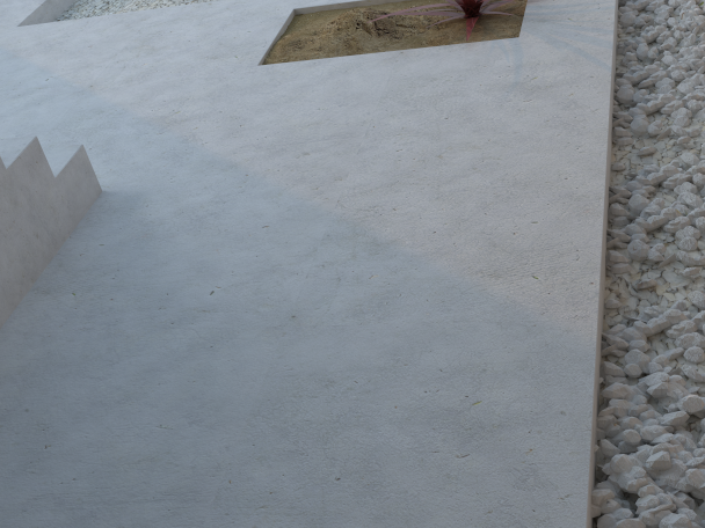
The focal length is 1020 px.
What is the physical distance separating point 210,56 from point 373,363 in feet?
7.18

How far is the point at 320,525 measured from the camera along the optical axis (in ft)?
6.68

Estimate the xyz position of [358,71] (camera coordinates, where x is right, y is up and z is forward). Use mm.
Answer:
(23, 707, 3772)

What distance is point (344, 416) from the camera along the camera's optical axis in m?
2.28

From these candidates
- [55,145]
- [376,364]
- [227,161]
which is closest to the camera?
[376,364]

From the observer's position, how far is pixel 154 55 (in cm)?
435

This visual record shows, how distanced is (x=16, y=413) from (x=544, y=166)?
5.24 feet

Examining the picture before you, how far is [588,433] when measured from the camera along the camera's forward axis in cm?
209

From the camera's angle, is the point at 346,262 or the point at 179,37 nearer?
the point at 346,262

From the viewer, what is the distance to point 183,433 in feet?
7.70

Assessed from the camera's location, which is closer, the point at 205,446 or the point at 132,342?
the point at 205,446

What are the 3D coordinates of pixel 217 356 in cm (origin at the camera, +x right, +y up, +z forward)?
(-34, -23, 256)

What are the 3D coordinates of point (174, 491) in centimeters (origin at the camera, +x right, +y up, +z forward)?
(-39, -49, 220)

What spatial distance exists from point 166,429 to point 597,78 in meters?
1.84

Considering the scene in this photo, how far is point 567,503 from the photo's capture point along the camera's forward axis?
1954 millimetres

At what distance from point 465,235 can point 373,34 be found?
1520mm

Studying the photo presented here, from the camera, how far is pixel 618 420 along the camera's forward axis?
2217 millimetres

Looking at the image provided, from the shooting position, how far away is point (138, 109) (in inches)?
154

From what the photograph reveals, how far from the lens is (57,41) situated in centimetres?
477

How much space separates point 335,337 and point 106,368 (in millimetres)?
605

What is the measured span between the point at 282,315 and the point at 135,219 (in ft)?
2.68

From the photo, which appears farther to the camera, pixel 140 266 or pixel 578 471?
pixel 140 266

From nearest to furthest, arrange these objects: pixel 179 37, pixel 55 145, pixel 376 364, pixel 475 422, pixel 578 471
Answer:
1. pixel 578 471
2. pixel 475 422
3. pixel 376 364
4. pixel 55 145
5. pixel 179 37
